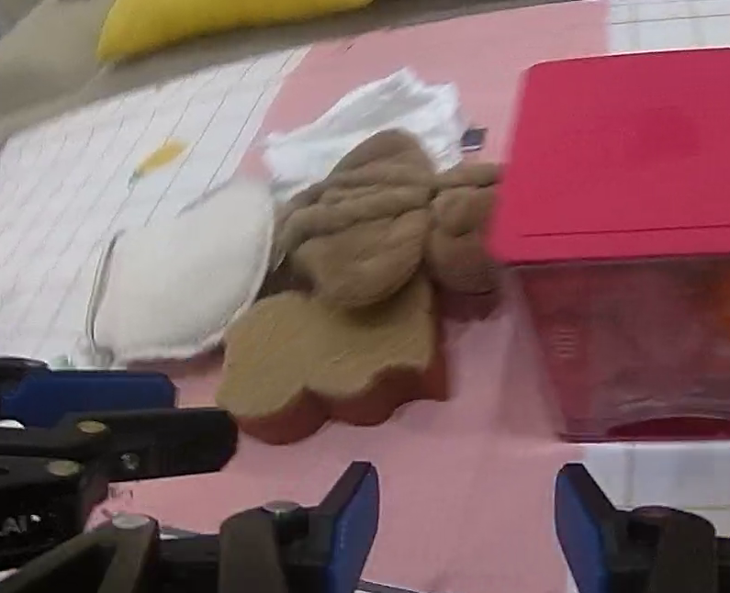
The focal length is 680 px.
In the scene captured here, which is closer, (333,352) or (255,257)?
(333,352)

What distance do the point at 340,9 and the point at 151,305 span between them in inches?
15.98

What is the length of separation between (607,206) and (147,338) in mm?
291

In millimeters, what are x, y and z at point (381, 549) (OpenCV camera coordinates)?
(5, 111, 290)

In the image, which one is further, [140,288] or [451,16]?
[451,16]

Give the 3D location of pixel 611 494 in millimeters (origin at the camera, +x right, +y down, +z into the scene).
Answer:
(100, 82, 263)

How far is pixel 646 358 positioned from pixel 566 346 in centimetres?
3.1

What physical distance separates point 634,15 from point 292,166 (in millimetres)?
304

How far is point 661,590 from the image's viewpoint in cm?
6.9

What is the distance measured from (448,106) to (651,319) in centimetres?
24.5

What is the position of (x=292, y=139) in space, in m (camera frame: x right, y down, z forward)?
(-0.048, -0.099, 0.430)

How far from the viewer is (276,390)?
1.085ft

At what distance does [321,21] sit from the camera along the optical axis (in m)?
0.713

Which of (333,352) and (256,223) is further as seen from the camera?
(256,223)

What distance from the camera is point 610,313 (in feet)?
0.732

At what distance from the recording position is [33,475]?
0.120 metres

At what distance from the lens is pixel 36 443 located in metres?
0.133

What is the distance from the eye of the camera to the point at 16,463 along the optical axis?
124mm

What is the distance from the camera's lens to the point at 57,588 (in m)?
0.075

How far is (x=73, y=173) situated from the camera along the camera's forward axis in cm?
69.1

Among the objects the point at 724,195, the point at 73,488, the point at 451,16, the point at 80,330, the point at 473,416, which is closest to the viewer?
the point at 73,488

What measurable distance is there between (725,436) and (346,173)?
240 millimetres

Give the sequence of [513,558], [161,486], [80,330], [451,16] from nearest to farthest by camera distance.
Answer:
[513,558]
[161,486]
[80,330]
[451,16]
